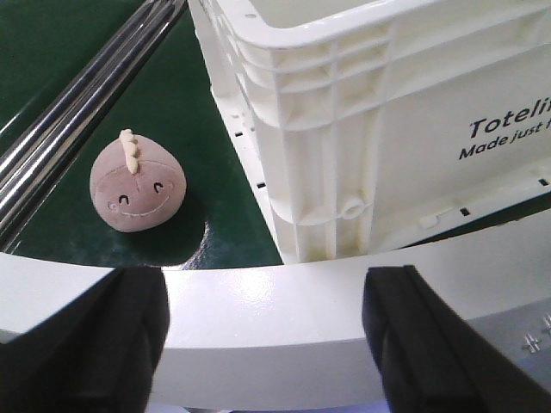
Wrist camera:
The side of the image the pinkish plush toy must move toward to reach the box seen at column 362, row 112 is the right.
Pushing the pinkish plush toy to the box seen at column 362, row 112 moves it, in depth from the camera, closer
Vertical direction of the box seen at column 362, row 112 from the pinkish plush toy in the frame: up
